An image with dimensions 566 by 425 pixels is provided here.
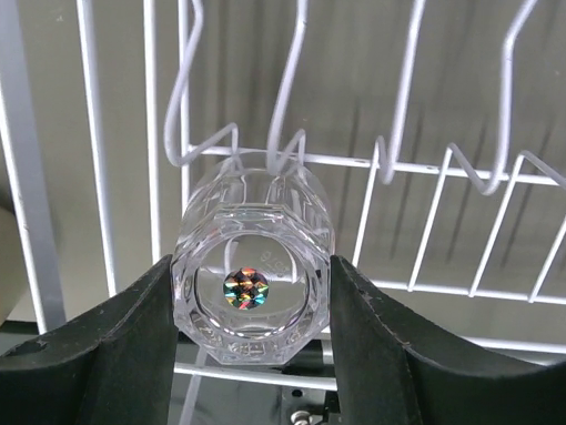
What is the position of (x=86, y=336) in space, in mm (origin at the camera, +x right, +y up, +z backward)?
(-37, -23, -80)

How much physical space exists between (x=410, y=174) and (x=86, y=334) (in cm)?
16.9

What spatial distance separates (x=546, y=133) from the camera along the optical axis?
202mm

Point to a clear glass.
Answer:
[252,289]

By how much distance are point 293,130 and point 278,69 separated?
0.094 feet

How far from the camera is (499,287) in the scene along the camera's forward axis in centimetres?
23.9

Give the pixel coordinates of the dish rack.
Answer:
[12, 135]

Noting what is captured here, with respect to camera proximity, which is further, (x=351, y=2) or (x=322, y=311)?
(x=351, y=2)

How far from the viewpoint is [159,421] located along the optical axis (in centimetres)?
9.6

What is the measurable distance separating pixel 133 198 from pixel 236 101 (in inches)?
2.93

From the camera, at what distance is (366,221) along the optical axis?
0.223 m

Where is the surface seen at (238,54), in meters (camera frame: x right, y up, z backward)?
(-0.020, 0.070, -0.190)

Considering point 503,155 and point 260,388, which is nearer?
point 503,155

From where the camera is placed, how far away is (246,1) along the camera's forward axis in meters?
0.181

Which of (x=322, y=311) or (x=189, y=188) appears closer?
(x=322, y=311)

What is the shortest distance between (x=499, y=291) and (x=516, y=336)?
0.036m

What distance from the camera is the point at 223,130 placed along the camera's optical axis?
20.1 centimetres

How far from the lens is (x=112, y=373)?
0.065 metres

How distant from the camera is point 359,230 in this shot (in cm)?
22.2
